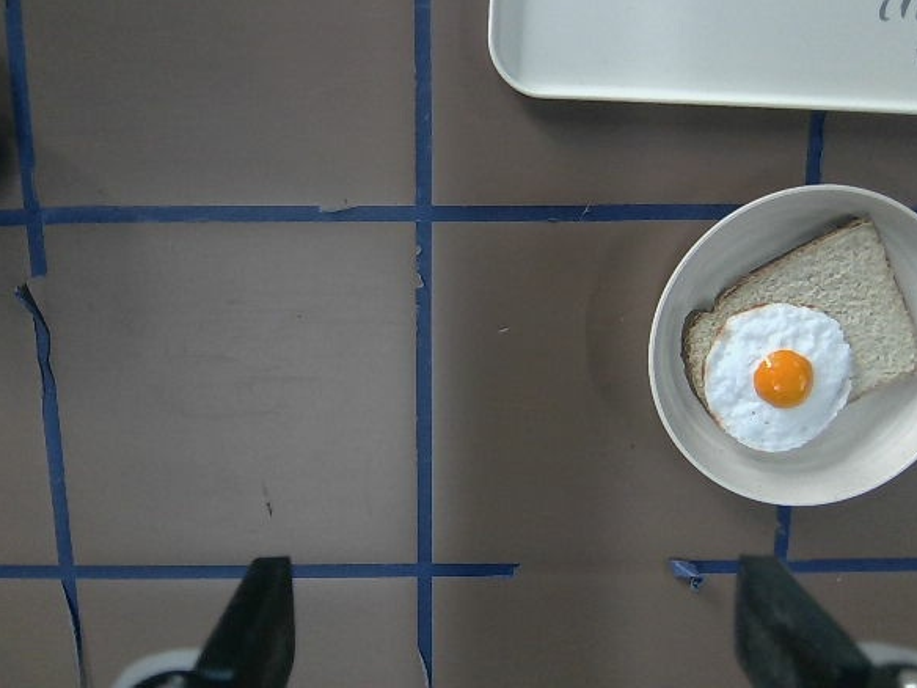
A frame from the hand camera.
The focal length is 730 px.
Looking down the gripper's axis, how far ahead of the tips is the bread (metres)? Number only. 0.290
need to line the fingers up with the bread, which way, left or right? right
